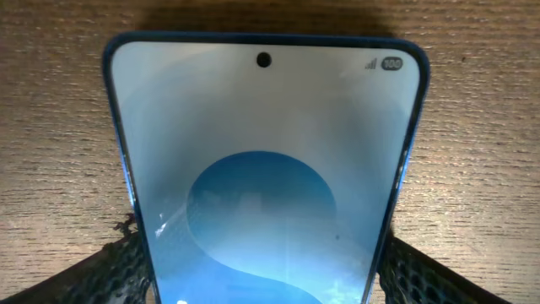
Depth aside, aligning with the phone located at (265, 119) needs a move of 0.000 meters left and 0.049 meters up.
